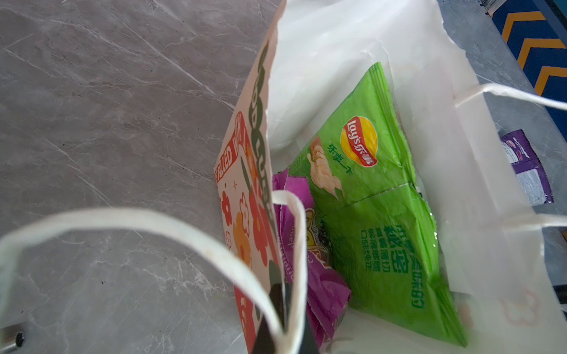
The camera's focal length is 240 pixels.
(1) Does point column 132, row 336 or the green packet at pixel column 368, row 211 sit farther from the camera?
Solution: Point column 132, row 336
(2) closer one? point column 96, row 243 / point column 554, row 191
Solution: Point column 96, row 243
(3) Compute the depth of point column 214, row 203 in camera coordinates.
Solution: Roughly 34.2 centimetres
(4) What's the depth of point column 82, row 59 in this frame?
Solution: Roughly 36.5 centimetres
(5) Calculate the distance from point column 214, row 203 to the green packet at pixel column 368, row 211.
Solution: Roughly 21.9 centimetres
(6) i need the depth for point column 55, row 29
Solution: Roughly 37.0 centimetres
